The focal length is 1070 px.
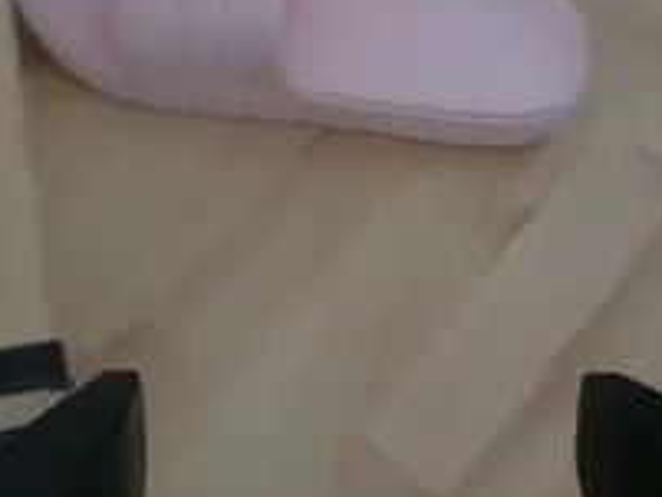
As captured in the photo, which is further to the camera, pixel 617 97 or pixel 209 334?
pixel 617 97

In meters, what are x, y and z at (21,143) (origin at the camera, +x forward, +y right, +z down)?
(0.288, -0.085, -0.029)

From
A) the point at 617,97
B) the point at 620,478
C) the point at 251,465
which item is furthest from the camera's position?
the point at 617,97

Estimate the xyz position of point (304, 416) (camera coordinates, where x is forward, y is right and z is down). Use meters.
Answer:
(0.412, -0.011, 0.065)

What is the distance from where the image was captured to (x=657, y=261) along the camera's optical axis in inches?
18.26

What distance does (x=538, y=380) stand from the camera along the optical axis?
0.433 m

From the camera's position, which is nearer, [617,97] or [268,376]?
[268,376]

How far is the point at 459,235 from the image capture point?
45.5cm

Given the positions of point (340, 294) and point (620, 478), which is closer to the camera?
point (620, 478)

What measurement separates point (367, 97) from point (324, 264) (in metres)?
0.073

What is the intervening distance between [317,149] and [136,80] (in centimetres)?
8.2

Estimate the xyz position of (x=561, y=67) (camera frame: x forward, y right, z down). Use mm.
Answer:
(462, 98, -77)

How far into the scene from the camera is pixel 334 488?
15.84 inches

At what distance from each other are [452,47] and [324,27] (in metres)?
0.056

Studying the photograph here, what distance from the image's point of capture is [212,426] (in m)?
0.406

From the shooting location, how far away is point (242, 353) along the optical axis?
1.375 ft

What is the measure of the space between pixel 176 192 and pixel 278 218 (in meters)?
0.044

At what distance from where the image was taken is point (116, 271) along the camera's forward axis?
425 millimetres

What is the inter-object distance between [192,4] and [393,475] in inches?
7.91

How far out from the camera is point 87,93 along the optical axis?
0.457m

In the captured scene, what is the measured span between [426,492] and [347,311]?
78mm

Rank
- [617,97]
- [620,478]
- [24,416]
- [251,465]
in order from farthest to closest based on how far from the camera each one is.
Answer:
1. [617,97]
2. [251,465]
3. [24,416]
4. [620,478]

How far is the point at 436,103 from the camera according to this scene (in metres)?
0.452
